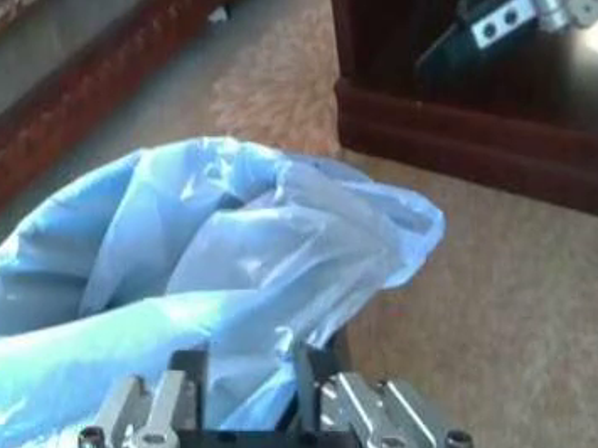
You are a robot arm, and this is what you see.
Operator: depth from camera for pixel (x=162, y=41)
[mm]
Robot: 901
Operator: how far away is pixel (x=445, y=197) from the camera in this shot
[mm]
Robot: 686
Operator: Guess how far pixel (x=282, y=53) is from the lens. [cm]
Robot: 100.4
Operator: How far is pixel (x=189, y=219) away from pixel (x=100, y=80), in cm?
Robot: 54.7
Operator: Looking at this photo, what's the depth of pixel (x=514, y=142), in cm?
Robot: 64.2
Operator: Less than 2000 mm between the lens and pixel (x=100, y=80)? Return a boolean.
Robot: true
